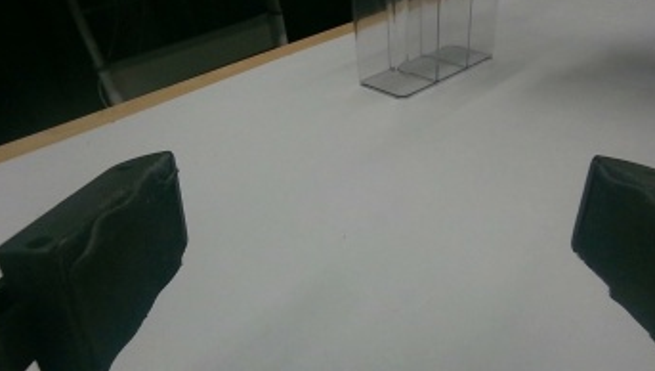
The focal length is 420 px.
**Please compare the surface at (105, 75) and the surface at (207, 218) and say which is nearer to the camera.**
The nearer one is the surface at (207, 218).

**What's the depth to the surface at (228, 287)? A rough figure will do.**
203 millimetres from the camera.

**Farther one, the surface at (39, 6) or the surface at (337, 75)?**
It's the surface at (39, 6).

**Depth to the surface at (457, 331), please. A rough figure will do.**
Depth: 165 millimetres.

